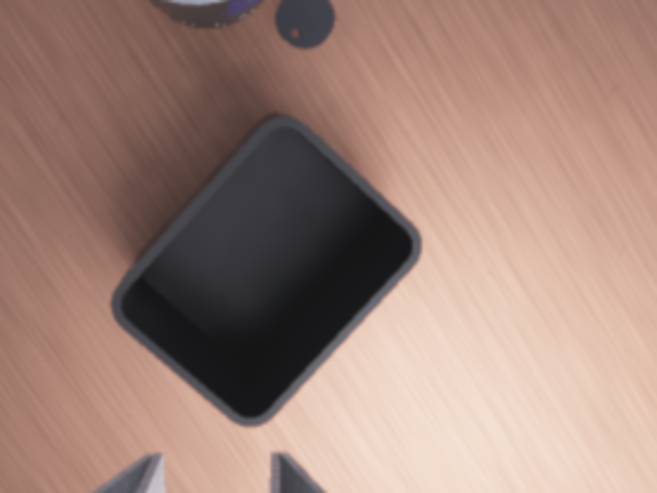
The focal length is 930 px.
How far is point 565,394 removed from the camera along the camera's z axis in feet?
1.53

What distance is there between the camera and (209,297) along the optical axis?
0.44m

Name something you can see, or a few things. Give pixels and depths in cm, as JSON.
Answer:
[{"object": "key", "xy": [309, 10], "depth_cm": 42.0}, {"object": "bin", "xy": [264, 271], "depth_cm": 43.8}]

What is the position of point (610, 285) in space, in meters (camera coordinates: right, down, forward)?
(0.138, 0.019, 0.459)

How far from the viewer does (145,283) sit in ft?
1.41

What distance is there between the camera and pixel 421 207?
17.46 inches

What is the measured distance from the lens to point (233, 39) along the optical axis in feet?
1.39

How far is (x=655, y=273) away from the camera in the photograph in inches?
18.10

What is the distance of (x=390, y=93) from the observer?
0.43 metres

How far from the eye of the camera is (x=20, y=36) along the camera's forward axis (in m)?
0.41
